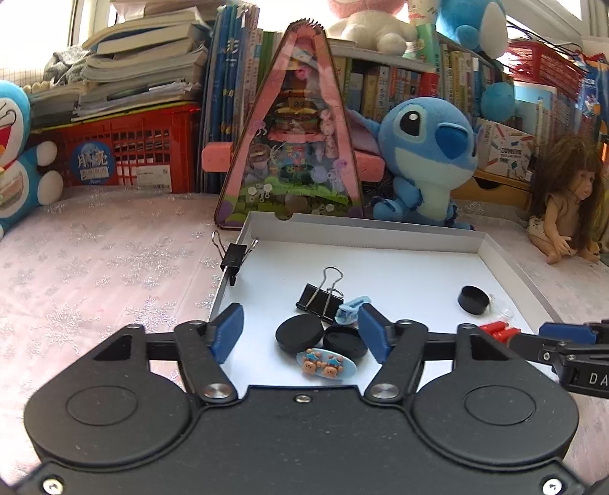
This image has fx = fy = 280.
### What is the Euclidean distance between point (x=506, y=332) and point (x=459, y=23)? Report lengths in millimetres.
Point (x=459, y=23) lies at a distance from point (x=506, y=332) of about 516 millimetres.

### Report the depth value at point (x=490, y=252). Report lengths in millimetres.
From the lens, point (x=490, y=252) is about 303 millimetres away.

### Okay, point (x=459, y=23) versus point (x=74, y=310): which one's closer to the camera?
In this photo, of point (x=459, y=23) and point (x=74, y=310), the one closer to the camera is point (x=74, y=310).

### What's the camera depth reading for point (x=396, y=318)? Report lengths in millimetres.
From the lens, point (x=396, y=318) is about 225 millimetres away.

### Which is nearer to the camera, would you say: point (x=424, y=234) or point (x=348, y=346)?
Out of point (x=424, y=234) and point (x=348, y=346), closest to the camera is point (x=348, y=346).

### How much distance separates the camera from point (x=506, y=332)? Report lengths in millimetres.
The distance between the lens and point (x=506, y=332) is 193 millimetres.

### Quick check: how far is point (x=490, y=252) from point (x=424, y=234)? Report lengths in millimetres.
The estimated distance from point (x=424, y=234) to point (x=490, y=252) is 97 millimetres.

### how far is it point (x=348, y=346) to point (x=74, y=310)
Report lengths in millimetres.
A straight line from point (x=348, y=346) to point (x=74, y=310) would be 228 millimetres long.

